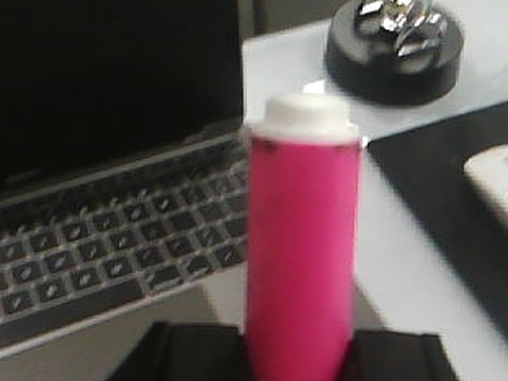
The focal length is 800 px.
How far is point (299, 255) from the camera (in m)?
0.101
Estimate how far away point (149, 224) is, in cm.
49.3
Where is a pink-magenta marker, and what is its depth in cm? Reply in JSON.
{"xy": [304, 156], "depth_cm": 9.7}
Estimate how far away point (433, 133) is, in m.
0.580
